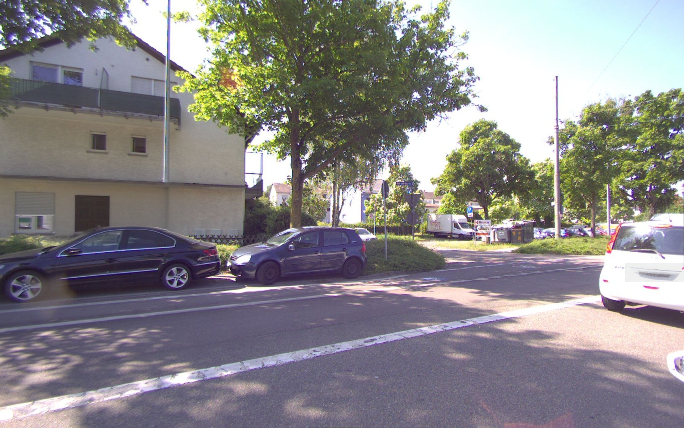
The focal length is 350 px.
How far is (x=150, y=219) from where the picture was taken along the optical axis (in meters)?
16.7

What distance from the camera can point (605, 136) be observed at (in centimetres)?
2357

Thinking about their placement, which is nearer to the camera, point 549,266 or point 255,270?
point 255,270

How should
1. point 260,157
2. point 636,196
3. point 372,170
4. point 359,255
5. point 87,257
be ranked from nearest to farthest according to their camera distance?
point 87,257 → point 359,255 → point 260,157 → point 372,170 → point 636,196

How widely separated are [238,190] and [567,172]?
2133 centimetres

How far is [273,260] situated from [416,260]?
5.42 m

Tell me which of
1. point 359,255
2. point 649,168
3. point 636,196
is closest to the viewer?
point 359,255

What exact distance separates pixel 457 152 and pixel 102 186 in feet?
76.6

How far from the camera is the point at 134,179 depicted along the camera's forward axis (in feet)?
51.0

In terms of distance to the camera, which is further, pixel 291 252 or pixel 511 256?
pixel 511 256

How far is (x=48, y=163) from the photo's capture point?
15.3 m

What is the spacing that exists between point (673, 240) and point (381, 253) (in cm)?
810

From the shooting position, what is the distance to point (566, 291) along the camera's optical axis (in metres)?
7.35

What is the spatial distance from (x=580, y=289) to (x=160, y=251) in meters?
9.47

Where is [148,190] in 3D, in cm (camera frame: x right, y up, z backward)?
(-938, 121, -1677)

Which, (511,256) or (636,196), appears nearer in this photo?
(511,256)

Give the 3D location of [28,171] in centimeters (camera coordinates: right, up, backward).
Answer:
(-1356, 188, -1504)

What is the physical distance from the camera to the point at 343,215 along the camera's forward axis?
64591 mm

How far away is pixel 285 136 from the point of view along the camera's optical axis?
1476 cm

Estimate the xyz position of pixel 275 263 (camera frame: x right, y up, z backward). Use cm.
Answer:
(-184, -121, -938)

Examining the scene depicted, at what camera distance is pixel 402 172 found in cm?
4549

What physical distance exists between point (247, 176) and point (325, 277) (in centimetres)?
1124

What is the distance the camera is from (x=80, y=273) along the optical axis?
7.38 meters
